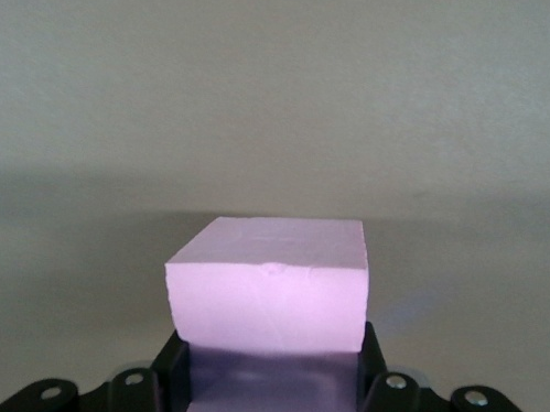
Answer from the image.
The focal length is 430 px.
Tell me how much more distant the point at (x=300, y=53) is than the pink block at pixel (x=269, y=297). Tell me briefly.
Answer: Depth difference is 12.9 cm.
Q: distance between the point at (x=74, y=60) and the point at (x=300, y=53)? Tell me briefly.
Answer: approx 13.4 cm
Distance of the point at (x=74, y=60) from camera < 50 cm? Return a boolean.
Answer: True
